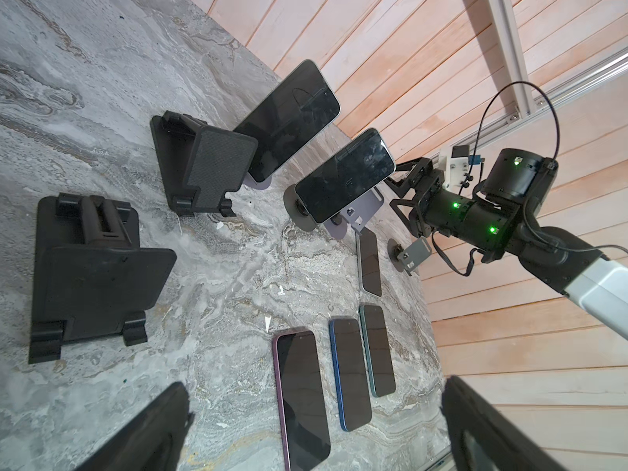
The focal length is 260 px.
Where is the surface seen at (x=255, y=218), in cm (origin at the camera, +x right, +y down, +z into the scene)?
(-8.6, -2.3, 38.6)

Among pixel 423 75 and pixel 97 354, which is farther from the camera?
pixel 423 75

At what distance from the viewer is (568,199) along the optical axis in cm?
63.3

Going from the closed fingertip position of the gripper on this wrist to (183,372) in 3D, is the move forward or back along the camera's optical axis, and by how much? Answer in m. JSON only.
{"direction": "forward", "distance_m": 0.161}

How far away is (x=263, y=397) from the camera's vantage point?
11.92 inches

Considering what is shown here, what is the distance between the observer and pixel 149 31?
36.6 centimetres

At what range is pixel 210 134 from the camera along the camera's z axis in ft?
0.839

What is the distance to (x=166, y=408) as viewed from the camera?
79 mm

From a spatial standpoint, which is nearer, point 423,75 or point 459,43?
point 459,43

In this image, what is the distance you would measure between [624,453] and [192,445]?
2.541 feet

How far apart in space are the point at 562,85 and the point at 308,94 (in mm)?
724

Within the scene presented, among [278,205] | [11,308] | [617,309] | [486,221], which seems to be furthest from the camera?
[278,205]

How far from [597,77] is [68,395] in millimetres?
1054

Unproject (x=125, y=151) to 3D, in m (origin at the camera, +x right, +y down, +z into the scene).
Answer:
(-0.202, -0.083, 0.286)

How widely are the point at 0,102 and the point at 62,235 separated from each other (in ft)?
0.395

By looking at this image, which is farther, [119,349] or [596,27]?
[596,27]

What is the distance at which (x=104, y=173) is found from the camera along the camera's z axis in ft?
0.871

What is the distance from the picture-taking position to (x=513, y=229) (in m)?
0.347

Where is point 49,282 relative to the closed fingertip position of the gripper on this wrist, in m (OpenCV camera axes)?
(-0.153, -0.028, 0.061)

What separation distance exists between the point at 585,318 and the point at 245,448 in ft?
2.386

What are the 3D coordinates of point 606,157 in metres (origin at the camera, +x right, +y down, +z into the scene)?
(0.668, -0.166, 0.604)

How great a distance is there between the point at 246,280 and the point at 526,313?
2.249 feet

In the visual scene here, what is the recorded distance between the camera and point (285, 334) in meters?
0.347

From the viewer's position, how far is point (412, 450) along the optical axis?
465 millimetres

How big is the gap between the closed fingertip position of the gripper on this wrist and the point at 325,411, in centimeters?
31.1

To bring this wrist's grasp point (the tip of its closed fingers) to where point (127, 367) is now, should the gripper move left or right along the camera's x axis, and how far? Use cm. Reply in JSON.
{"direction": "left", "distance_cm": 16.0}

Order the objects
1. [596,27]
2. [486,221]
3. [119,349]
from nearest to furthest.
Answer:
[119,349] < [486,221] < [596,27]
